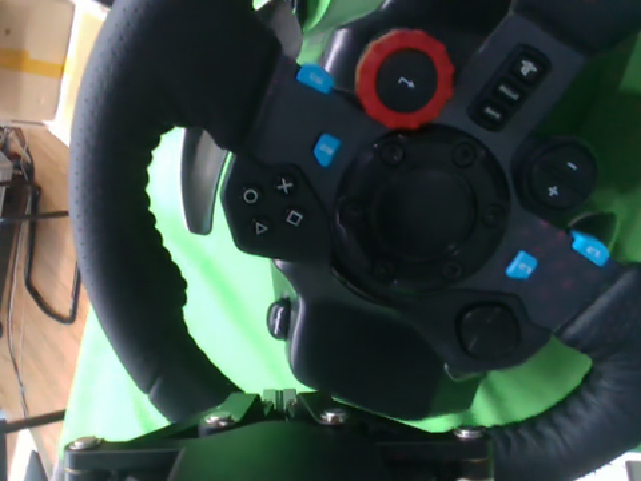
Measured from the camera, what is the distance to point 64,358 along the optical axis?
9.555 feet

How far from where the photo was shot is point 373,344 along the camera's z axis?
0.267m

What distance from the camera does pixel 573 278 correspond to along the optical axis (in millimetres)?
252

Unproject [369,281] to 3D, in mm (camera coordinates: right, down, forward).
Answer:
(20, 17, 250)

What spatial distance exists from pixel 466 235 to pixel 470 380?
0.132 meters

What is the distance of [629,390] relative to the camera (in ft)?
0.869

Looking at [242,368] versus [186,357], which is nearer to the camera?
[186,357]

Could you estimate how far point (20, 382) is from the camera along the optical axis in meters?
3.274

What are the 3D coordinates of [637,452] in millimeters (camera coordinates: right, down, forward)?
(177, 118, 350)

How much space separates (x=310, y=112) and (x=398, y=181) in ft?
0.142

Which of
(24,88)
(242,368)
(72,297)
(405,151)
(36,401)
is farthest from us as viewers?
(36,401)

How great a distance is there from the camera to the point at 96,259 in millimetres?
221

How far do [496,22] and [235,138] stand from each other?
0.107 meters

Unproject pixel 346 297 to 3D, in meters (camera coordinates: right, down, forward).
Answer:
(0.011, 0.024, 0.258)

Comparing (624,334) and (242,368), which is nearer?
(624,334)

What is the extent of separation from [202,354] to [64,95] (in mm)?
1720

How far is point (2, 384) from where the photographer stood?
11.357ft

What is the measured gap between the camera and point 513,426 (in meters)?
0.282

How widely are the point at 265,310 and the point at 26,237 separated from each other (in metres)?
3.023

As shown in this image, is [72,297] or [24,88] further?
[72,297]

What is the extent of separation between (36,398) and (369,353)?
3358mm

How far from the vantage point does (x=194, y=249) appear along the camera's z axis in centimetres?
61.1

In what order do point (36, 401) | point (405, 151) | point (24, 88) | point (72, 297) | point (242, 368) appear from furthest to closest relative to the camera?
1. point (36, 401)
2. point (72, 297)
3. point (24, 88)
4. point (242, 368)
5. point (405, 151)
